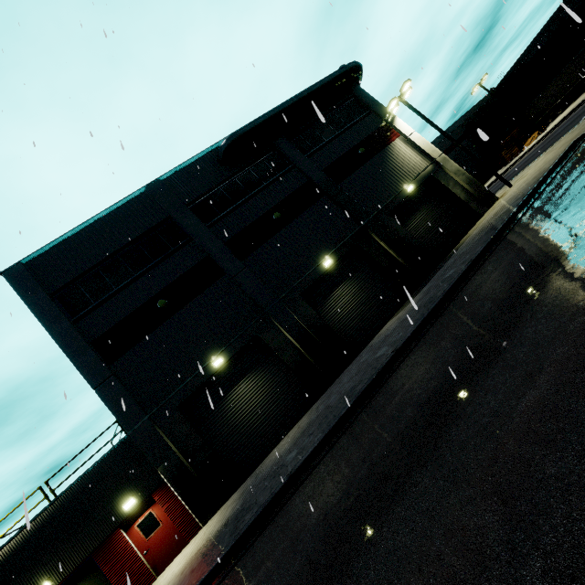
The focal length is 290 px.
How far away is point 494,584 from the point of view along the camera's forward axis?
2.49 metres

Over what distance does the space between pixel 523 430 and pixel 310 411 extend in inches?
416

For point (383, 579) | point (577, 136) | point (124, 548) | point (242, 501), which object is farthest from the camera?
point (577, 136)

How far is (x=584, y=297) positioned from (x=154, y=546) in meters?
15.9

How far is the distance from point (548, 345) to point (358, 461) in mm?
4182

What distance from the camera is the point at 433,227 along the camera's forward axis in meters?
18.9

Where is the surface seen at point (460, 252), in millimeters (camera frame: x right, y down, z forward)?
(8624, -2044, 15039)

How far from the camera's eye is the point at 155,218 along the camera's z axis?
1628 cm

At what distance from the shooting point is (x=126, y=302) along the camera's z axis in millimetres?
14578

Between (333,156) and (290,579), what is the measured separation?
20208 mm

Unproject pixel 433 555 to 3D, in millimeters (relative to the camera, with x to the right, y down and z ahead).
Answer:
(1522, 2832, 3152)

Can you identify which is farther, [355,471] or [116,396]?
[116,396]

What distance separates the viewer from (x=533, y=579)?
2.31 meters

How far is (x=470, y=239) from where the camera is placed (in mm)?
15711

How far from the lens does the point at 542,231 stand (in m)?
8.55

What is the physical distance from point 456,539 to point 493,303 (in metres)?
5.76

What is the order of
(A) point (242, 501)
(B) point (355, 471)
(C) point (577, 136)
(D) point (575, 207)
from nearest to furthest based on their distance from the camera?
(B) point (355, 471), (D) point (575, 207), (A) point (242, 501), (C) point (577, 136)

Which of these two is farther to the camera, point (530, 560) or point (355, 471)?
point (355, 471)

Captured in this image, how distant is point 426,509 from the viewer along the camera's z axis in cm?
374

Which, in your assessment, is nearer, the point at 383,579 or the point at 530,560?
the point at 530,560

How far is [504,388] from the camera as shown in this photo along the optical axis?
4.39m

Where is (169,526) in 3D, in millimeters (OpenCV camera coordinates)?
(-5011, 9556, 11922)

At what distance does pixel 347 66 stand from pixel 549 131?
25828 millimetres
